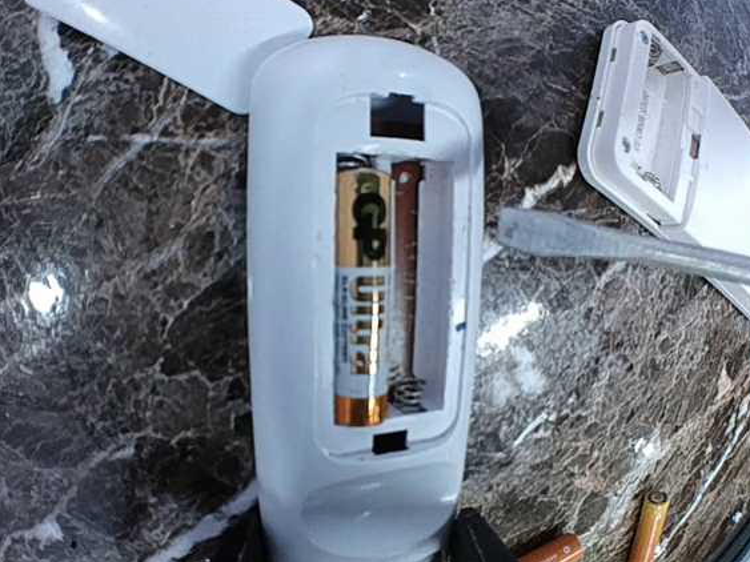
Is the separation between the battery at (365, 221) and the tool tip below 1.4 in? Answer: No
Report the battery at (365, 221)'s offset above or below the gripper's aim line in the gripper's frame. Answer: 2.7 in up
